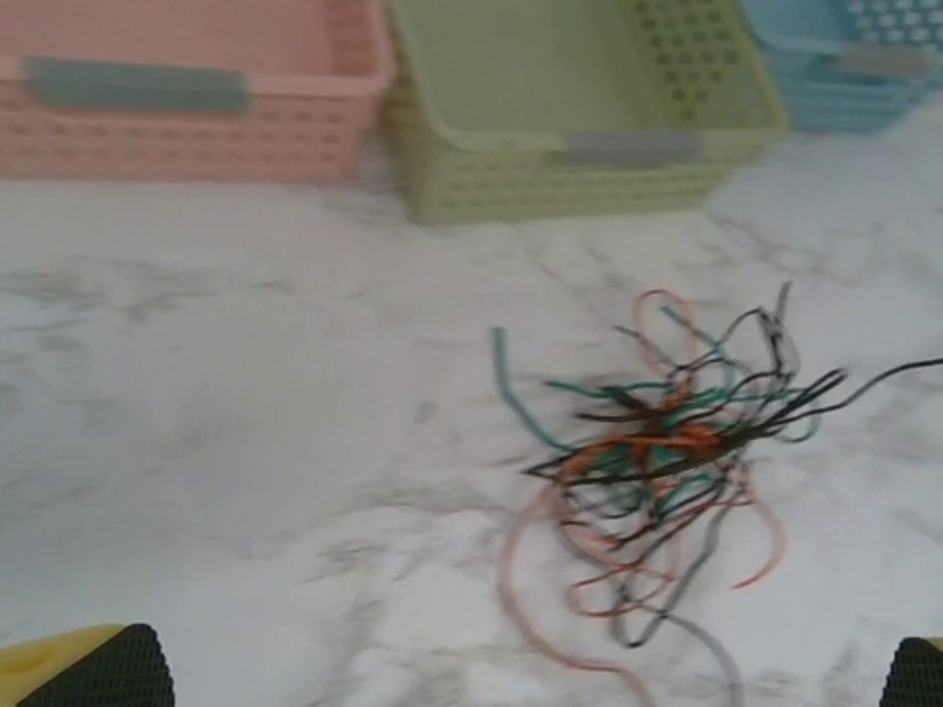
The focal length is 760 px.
Suppose the right side of the image were blacked out. Would the part of the pink basket at (293,138) be hidden?
A. no
B. yes
-> A. no
Where, left or right, would the pink basket at (293,138) be in a left-right mirrored copy of the picture?
A. left
B. right
-> B. right
